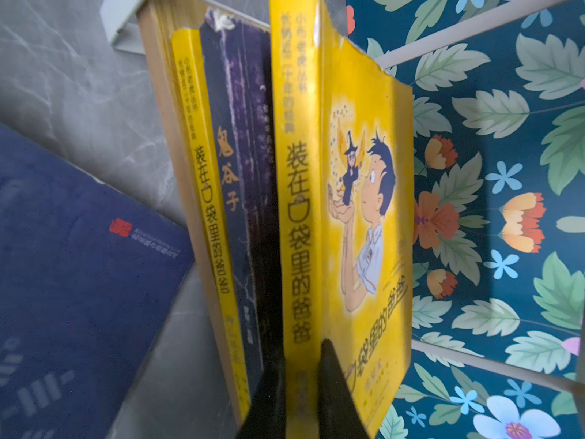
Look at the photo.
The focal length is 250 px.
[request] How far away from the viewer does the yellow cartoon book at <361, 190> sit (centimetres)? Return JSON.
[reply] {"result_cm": 12.5}
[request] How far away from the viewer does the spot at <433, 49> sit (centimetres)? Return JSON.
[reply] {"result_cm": 19.6}
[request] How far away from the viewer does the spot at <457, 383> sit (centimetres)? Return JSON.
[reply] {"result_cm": 33.6}
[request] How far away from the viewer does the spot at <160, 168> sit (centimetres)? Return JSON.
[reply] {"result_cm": 12.8}
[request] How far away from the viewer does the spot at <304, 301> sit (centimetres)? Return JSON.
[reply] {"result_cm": 7.6}
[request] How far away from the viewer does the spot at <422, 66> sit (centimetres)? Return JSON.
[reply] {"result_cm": 28.6}
